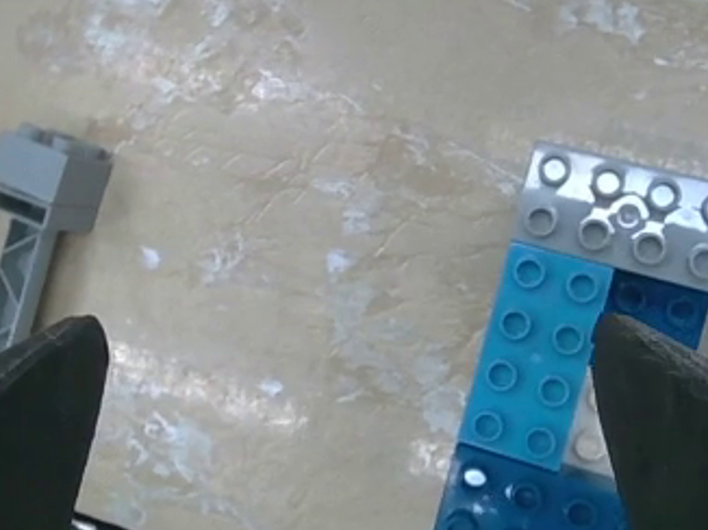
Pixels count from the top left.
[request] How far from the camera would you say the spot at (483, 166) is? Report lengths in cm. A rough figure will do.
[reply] 30cm
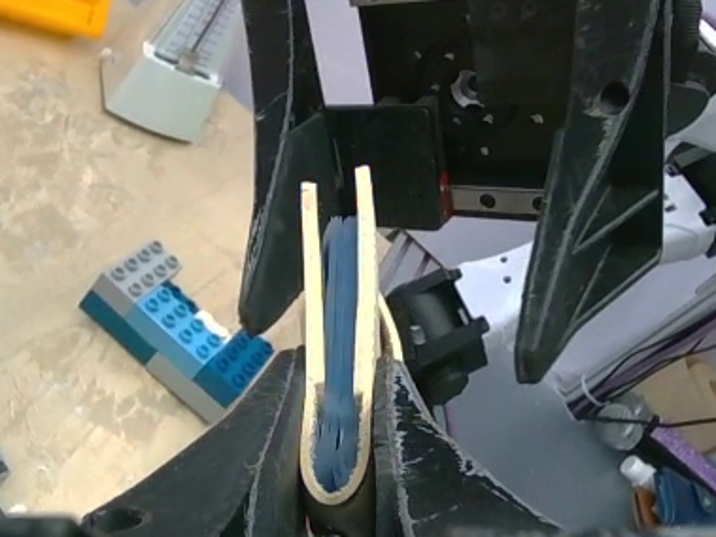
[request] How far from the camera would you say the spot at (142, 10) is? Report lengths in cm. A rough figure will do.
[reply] 69cm
